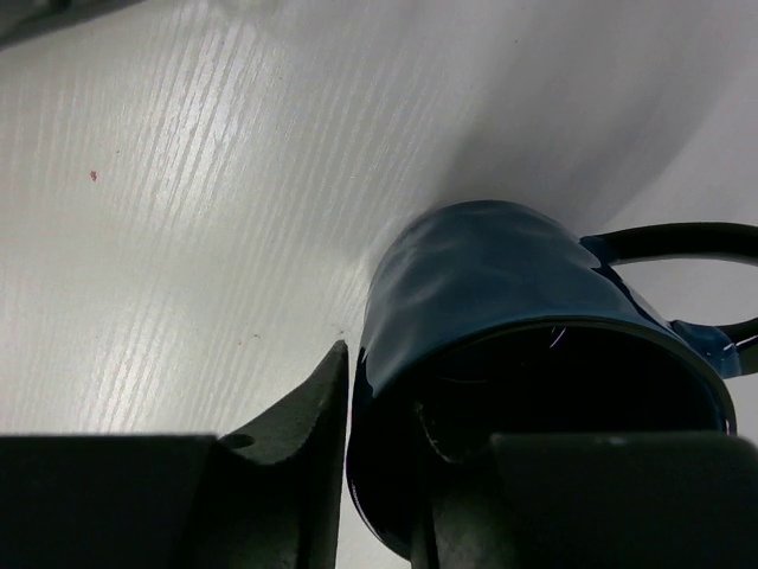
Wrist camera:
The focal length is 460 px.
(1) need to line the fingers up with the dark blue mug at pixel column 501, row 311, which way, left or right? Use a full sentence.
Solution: With respect to the fingers, the dark blue mug at pixel column 501, row 311 is located on the right.
